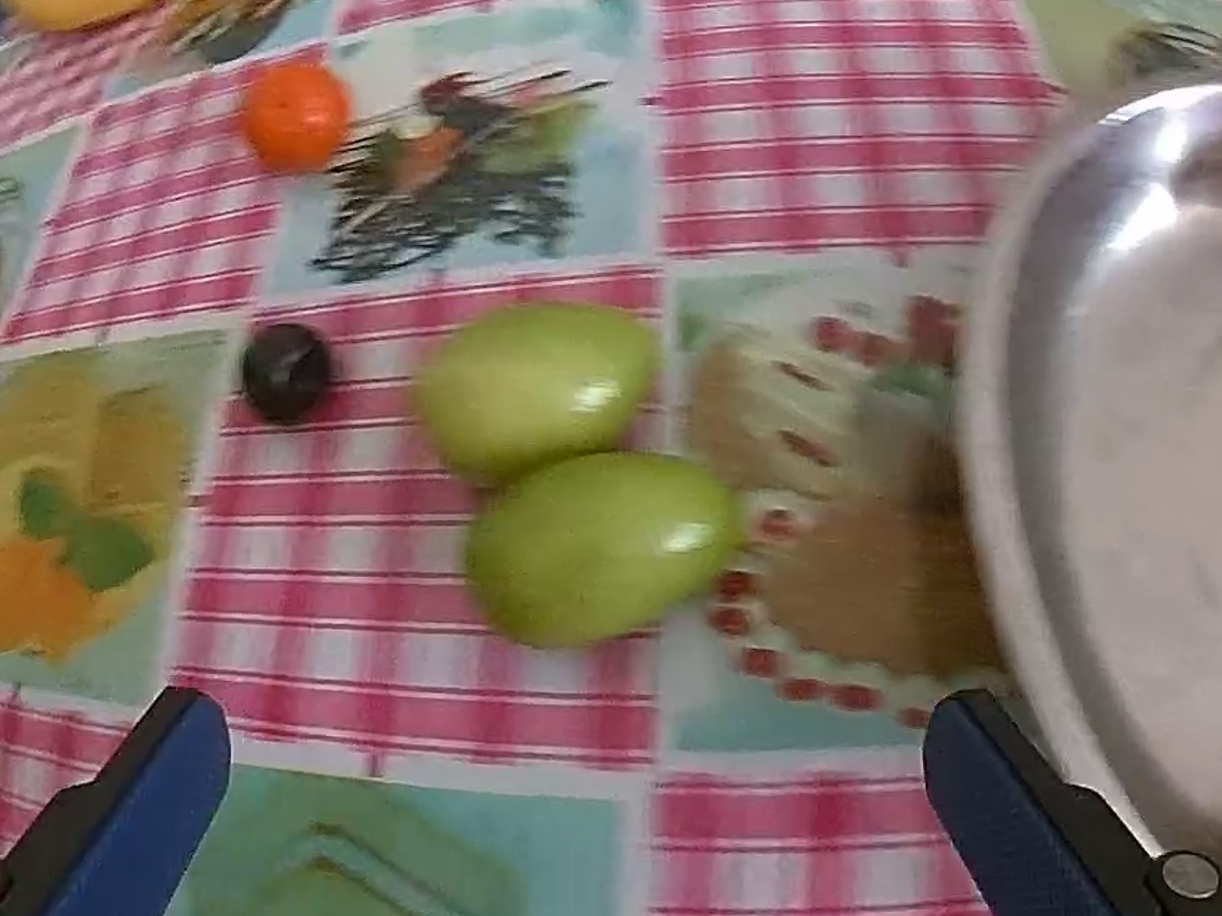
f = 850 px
Query: Counting pixel columns from the left edge, does the small orange fruit at (294, 107) sit in a lower-numbered column than the large green fruit at (577, 556)?
Result: yes
Query: After a horizontal mirror of the image, is the large green fruit at (577, 556) found to the left or right of the small orange fruit at (294, 107)?
Result: left
Query: Cropping in from just one edge, from which edge, bottom or top, would the small orange fruit at (294, 107) survive longer than the large green fruit at (577, 556)?
Result: bottom
Query: With one ping from a sonar on the camera, would it pick up the echo off the small orange fruit at (294, 107) after the one off the large green fruit at (577, 556)?
Result: yes
Query: Suppose a person claims the small orange fruit at (294, 107) is closer to the lens than the large green fruit at (577, 556). Is that person wrong or right?
Result: wrong
